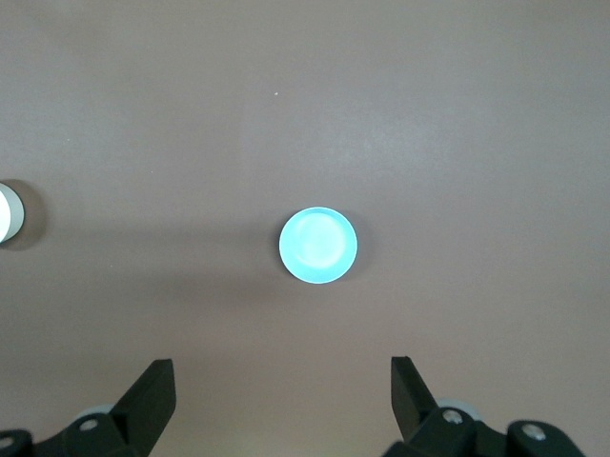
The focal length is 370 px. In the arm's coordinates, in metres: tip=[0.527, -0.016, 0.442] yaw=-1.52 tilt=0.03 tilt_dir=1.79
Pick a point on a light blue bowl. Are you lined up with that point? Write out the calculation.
Light blue bowl: at (318, 243)
Spot straight below the gripper: (306, 233)
Gap right in the image ≈ 0.019 m
Gap up in the image ≈ -0.016 m
Image right, in the arm's axes = (cos(yaw), sin(yaw)) = (cos(-1.52), sin(-1.52)) = (0.051, -0.999)
Image up, in the arm's axes = (-sin(yaw), cos(yaw)) = (0.999, 0.051)
Move = gap right × image right + gap up × image up = 0.019 × (0.051, -0.999) + (-0.016) × (0.999, 0.051) = (-0.015, -0.020) m
New position = tip + move = (0.527, -0.016) + (-0.015, -0.020) = (0.512, -0.036) m
Distance to move = √((-0.015)² + (-0.020)²) = 0.025 m
Lined up (within 0.02 m)? 0.025 ≥ 0.02, so no
